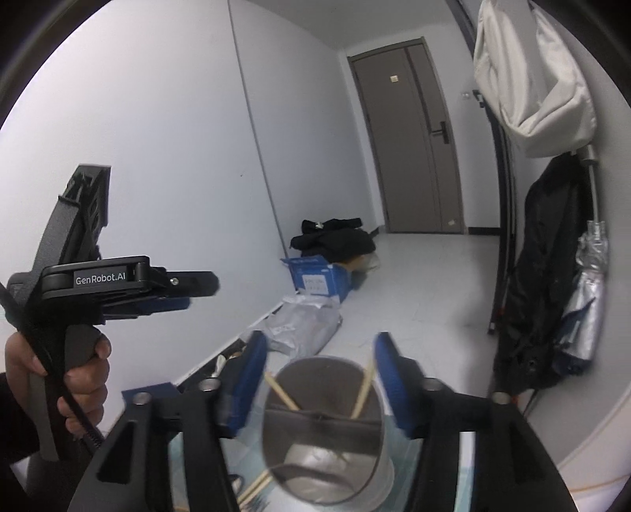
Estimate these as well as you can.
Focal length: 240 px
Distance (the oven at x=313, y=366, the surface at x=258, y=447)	no oven in this image
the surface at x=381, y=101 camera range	76 in
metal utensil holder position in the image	x=327, y=429
